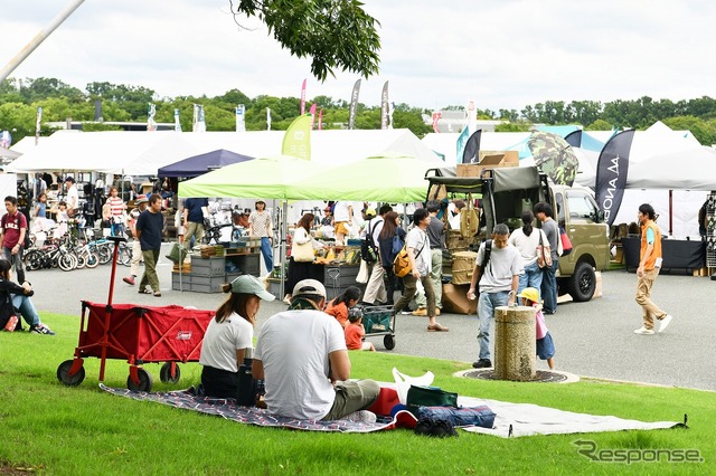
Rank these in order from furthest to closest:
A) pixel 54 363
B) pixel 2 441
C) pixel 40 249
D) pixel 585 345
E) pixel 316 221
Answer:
1. pixel 316 221
2. pixel 40 249
3. pixel 585 345
4. pixel 54 363
5. pixel 2 441

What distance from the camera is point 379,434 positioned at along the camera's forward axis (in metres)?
7.96

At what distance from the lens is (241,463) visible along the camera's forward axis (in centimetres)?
664

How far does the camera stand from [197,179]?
2261cm

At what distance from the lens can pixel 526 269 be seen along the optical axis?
17.8 meters

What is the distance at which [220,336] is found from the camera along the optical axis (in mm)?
9086

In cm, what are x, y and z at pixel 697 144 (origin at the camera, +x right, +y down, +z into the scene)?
(1062, -292, 3491)

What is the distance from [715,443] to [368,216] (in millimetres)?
22411

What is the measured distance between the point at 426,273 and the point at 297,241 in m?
3.17

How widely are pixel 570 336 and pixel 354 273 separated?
212 inches

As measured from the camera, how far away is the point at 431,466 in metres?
6.76

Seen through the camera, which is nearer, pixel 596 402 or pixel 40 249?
pixel 596 402

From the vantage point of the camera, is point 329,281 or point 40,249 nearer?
point 329,281

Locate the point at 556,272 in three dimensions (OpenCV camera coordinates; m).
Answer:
(3.60, 0.62, 20.25)

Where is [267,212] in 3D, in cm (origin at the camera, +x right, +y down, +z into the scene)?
(-203, -57, 2511)

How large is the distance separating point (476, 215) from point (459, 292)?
1794 millimetres

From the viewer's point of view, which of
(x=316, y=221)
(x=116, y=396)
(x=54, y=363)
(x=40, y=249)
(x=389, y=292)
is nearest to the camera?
(x=116, y=396)

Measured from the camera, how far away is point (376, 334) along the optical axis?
51.4 feet

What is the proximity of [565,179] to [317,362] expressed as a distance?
21.8 metres

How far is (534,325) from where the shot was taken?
12.6 meters

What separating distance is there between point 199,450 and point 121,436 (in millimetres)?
716

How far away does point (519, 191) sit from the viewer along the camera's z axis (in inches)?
819

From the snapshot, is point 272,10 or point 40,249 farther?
point 40,249
